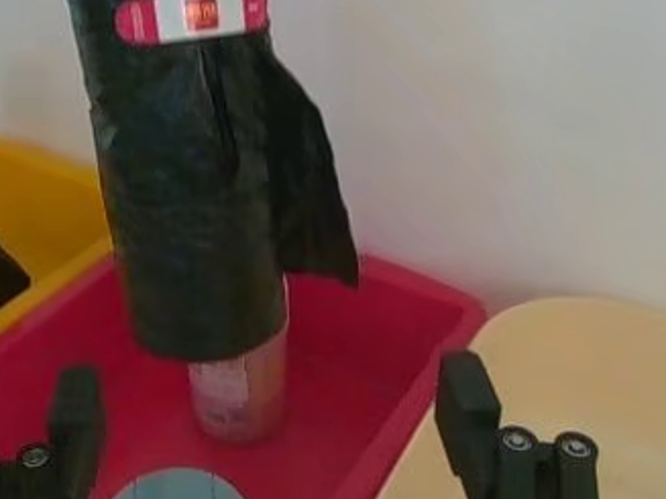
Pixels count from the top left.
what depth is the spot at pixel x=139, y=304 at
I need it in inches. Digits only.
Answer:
8
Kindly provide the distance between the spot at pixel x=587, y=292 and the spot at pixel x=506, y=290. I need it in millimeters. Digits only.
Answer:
38
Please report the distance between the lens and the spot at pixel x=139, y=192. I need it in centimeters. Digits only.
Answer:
19
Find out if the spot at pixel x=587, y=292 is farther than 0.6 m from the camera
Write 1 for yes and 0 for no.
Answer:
0
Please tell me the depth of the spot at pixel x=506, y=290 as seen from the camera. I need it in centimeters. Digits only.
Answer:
41
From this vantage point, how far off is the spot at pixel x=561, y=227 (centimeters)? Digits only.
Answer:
38
